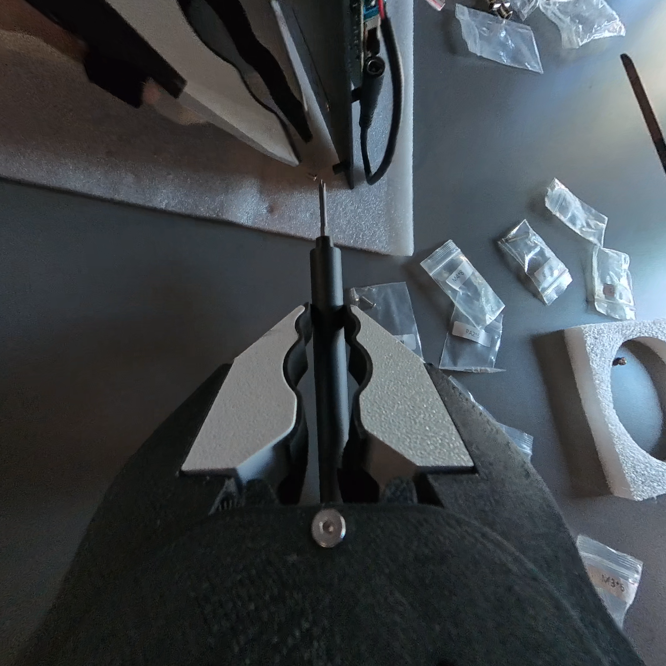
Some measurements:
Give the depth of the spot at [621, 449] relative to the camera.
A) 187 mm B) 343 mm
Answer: A
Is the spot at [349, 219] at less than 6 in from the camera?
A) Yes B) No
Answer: B
